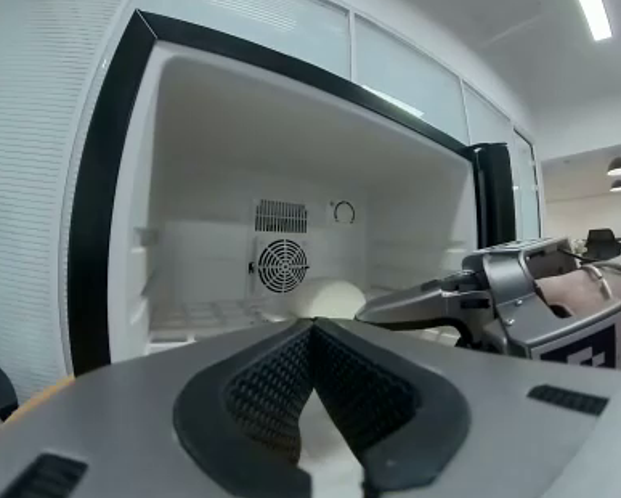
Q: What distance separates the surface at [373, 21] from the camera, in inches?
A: approx. 40.1in
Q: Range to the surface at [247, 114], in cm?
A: approx. 16.6cm
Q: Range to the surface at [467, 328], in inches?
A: approx. 6.5in
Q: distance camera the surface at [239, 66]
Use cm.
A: approx. 12.0cm
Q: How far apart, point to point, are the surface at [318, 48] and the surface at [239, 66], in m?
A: approx. 1.133m
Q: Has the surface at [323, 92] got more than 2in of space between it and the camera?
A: yes
